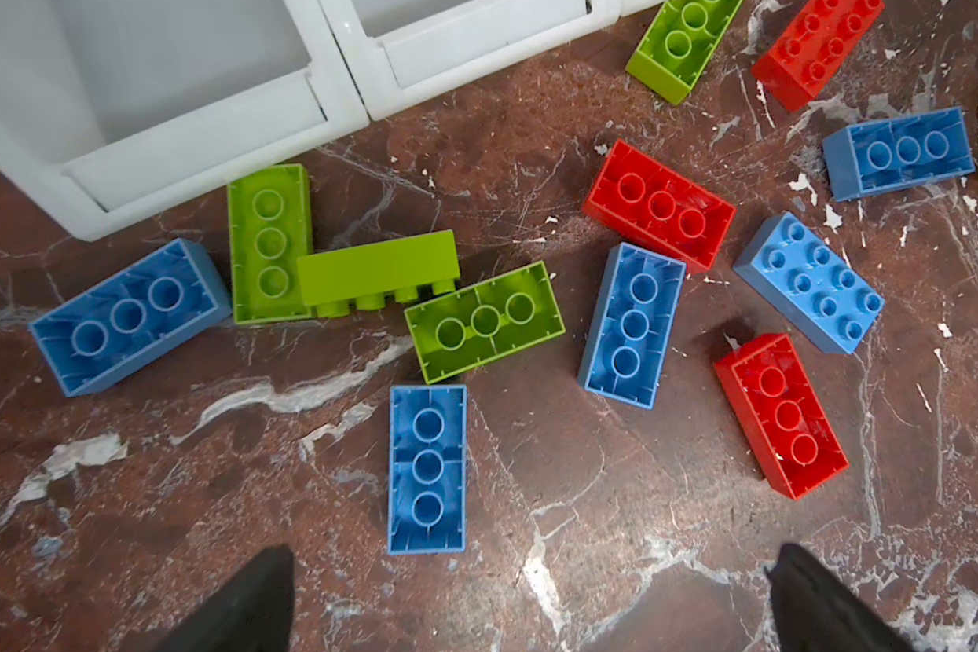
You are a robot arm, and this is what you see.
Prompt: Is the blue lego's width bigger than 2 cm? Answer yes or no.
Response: yes

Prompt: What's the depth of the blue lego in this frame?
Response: 22.8 cm

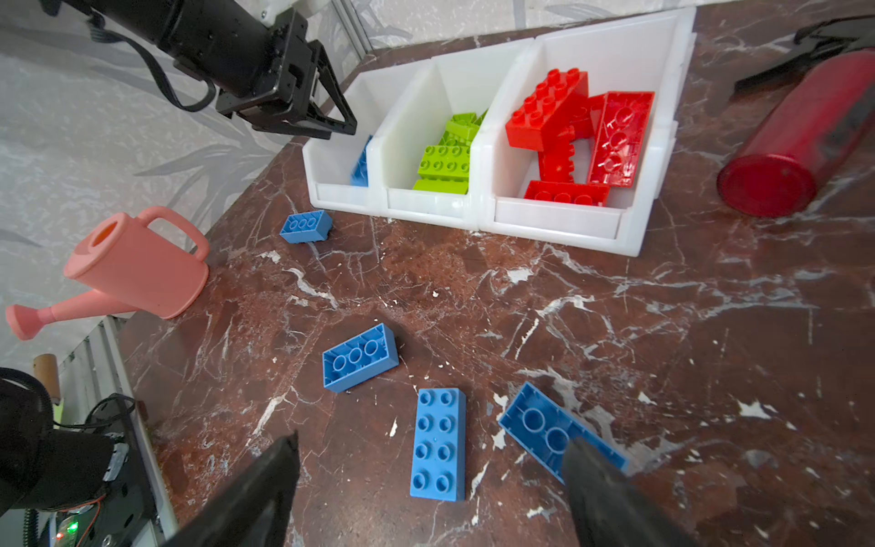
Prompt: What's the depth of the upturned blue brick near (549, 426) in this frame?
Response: 18.8 cm

